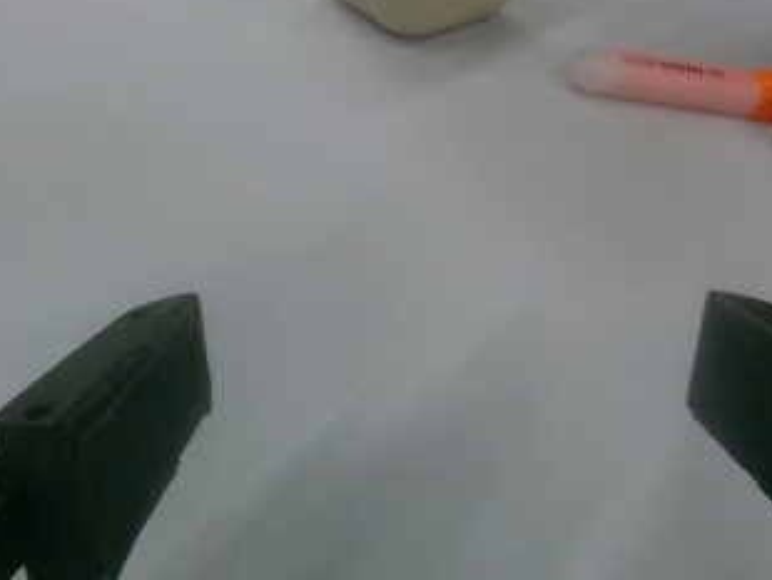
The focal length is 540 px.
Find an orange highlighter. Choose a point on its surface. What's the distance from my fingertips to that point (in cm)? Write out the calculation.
Where the fingertips would meet: at (442, 317), depth ~ 11.4 cm
Orange highlighter: at (613, 73), depth ~ 23.5 cm
Ahead = object depth - fingertip depth = 23.5 - 11.4 = 12.1 cm
Right of the fingertips ~ 8.5 cm
Down from the fingertips ~ -9.9 cm
Distance = sqrt(ahead**2 + right**2 + down**2) = sqrt(12.1**2 + 8.5**2 + (-9.9)**2) = 17.8 cm
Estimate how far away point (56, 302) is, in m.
0.157
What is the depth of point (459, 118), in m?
0.229
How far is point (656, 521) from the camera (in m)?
0.130
